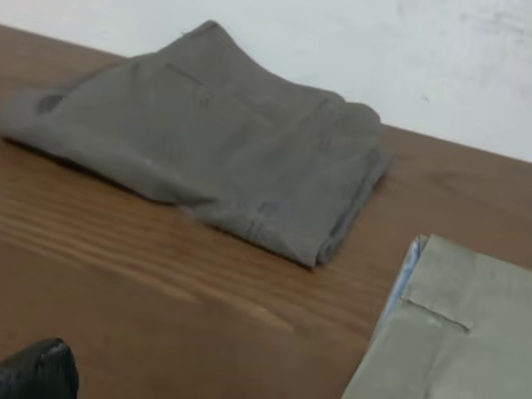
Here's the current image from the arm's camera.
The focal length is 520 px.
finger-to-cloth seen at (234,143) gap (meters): 0.364
